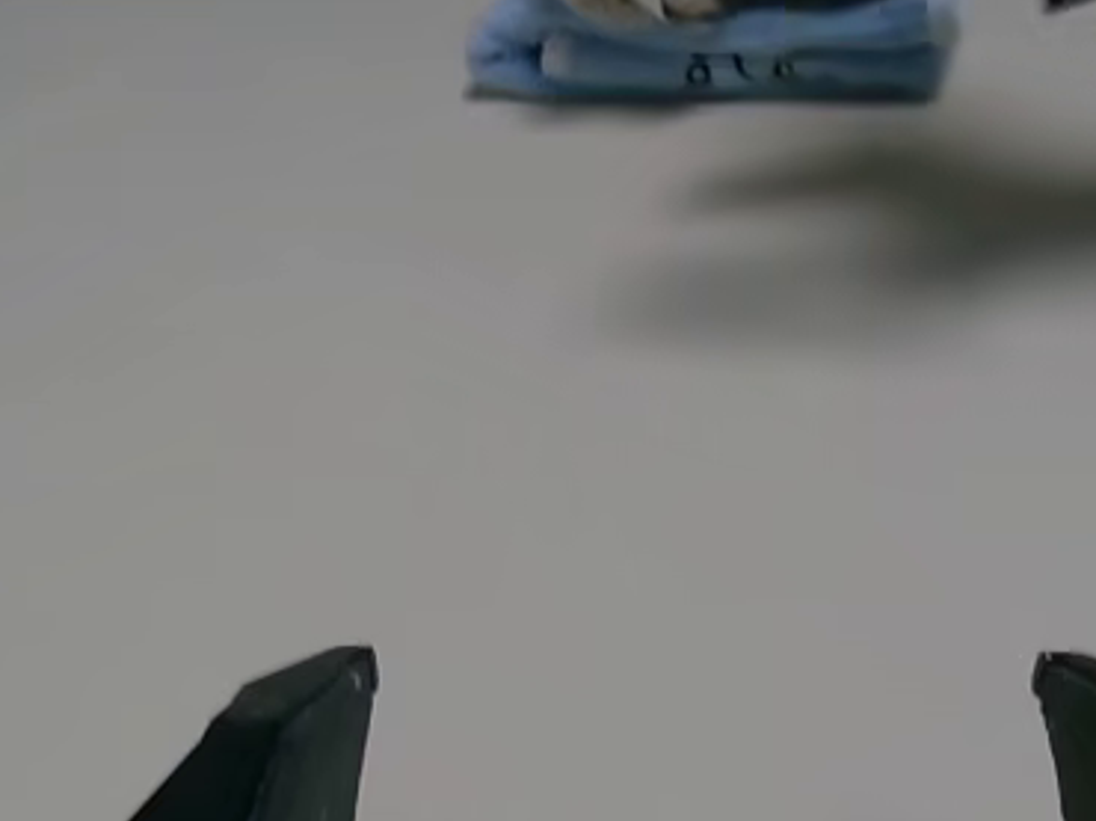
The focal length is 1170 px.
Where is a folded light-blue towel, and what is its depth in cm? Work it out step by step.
Location: (712, 54)
Endpoints: (480, 23), (953, 55)
Size in the image = sqrt((953 - 480)^2 + (55 - 23)^2) = 474 px
Physical size: about 17.6 cm
Depth = focal length * physical size / size in the image = 1170 * 17.6 / 474 = 43.4 cm
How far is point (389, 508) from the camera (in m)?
0.273
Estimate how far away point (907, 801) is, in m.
0.200
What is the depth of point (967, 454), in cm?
27.2
